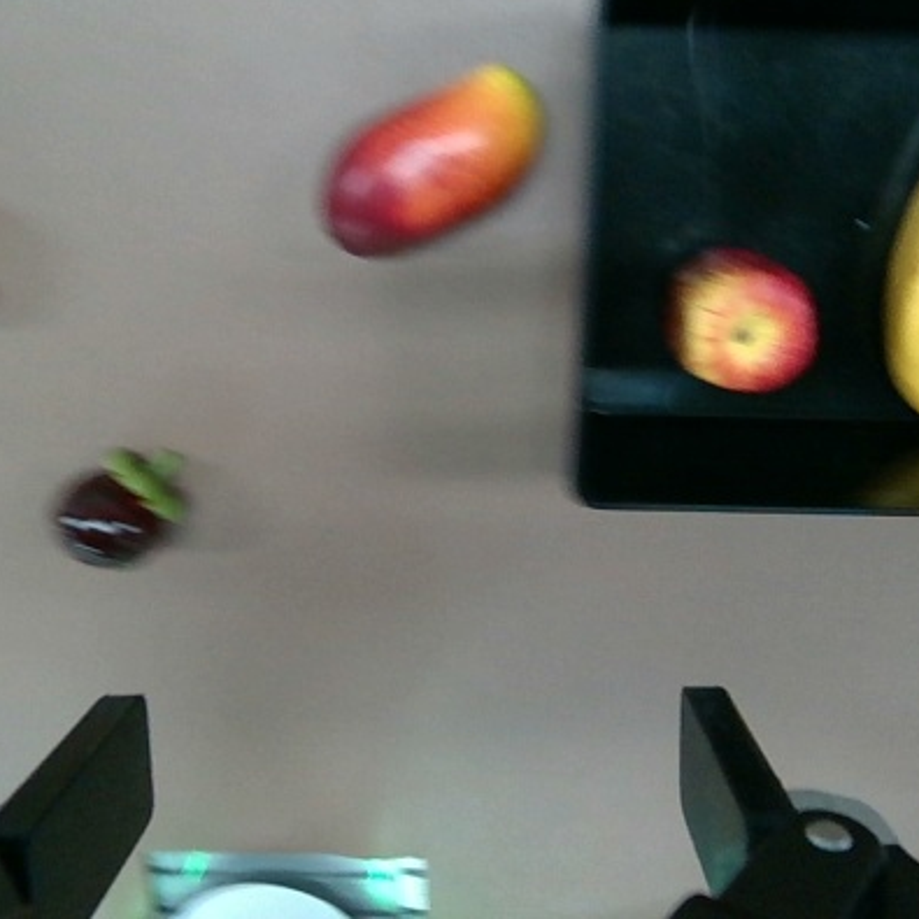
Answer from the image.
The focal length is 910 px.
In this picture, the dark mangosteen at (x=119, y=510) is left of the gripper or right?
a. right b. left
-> b. left
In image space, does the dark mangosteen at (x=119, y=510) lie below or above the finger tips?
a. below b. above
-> b. above
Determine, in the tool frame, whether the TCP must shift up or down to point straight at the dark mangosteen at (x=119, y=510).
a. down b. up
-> a. down
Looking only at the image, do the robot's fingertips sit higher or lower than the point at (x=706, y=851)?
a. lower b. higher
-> b. higher
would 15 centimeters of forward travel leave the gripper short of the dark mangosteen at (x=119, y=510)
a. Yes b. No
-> a. Yes
